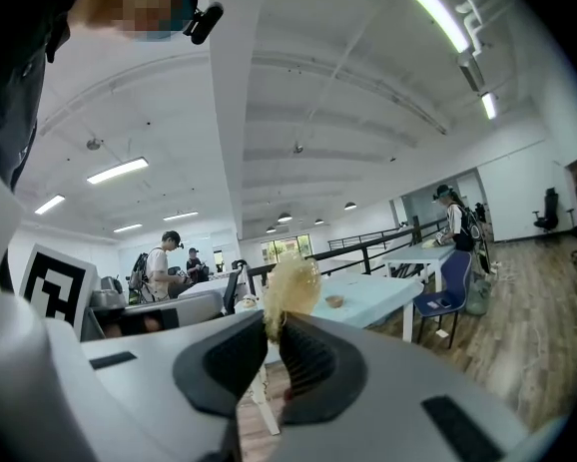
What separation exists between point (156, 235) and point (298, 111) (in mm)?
5889

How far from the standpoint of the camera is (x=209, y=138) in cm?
270.6

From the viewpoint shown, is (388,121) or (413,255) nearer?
(413,255)

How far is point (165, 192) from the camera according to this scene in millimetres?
3812

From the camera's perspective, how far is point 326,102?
2.351 metres

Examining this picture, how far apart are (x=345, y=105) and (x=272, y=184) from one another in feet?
11.047

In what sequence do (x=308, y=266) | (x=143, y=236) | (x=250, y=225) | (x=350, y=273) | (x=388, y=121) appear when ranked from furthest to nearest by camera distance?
(x=250, y=225) > (x=143, y=236) > (x=388, y=121) > (x=350, y=273) > (x=308, y=266)

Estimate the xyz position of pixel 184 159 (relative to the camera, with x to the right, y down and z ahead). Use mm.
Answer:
(-2452, -1761, 2966)

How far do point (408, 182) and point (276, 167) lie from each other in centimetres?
460.2

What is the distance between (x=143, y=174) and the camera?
8.904 ft

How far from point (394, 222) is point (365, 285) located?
5765 millimetres

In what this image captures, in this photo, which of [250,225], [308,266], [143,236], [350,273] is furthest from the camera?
[250,225]

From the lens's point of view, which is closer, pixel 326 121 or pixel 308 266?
pixel 308 266

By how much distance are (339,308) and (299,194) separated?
19.895 feet

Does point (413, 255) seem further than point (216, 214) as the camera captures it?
No

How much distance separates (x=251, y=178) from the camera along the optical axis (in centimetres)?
453.5

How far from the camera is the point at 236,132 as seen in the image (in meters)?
1.063

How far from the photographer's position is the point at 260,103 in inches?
83.23

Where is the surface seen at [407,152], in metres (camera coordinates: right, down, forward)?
(4.163, -2.757, 4.267)

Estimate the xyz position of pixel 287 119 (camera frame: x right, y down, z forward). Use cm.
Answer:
(0.3, -215.1, 255.9)

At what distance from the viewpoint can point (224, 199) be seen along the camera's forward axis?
531.3cm

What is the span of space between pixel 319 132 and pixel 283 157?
1141 millimetres

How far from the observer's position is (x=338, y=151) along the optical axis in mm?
4227
